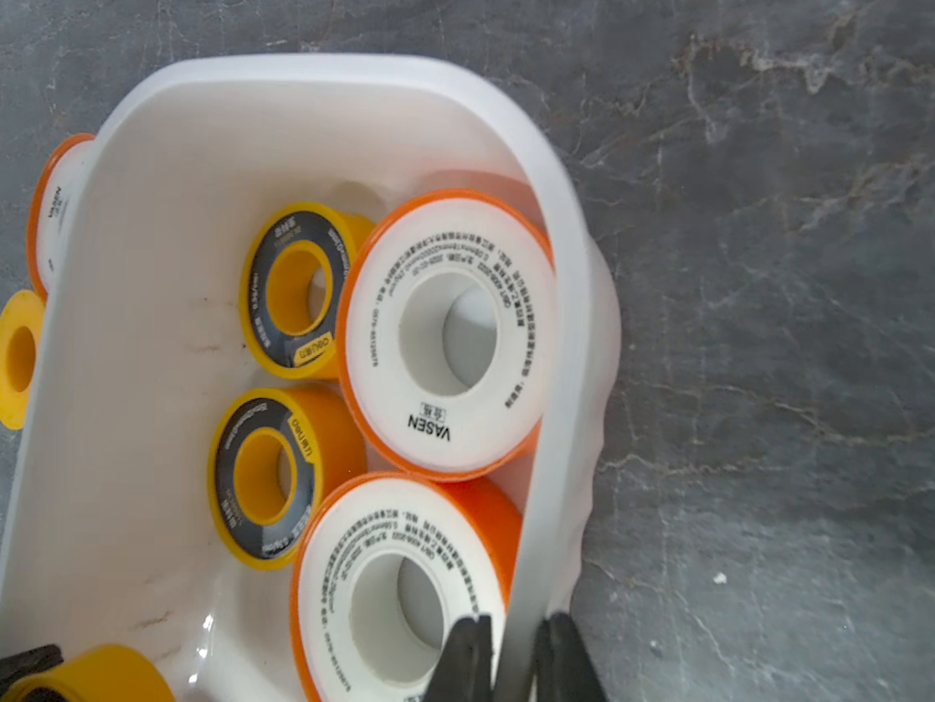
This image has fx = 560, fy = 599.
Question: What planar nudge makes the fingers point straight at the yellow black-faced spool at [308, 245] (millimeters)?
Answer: Left 67mm, up 27mm

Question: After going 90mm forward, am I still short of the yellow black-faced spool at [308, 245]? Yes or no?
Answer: Yes

